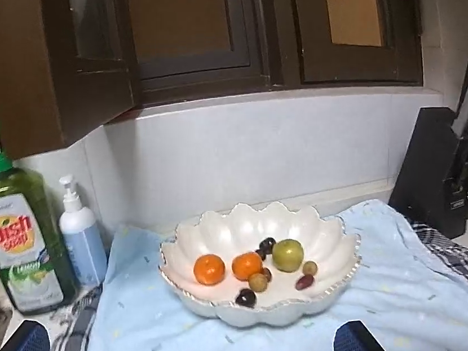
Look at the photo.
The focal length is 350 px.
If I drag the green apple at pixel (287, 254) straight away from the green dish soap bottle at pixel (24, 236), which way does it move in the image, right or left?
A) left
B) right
B) right
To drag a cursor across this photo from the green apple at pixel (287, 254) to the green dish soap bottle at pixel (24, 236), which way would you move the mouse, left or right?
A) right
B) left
B) left
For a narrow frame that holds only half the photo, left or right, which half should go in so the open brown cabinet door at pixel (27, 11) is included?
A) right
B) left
B) left
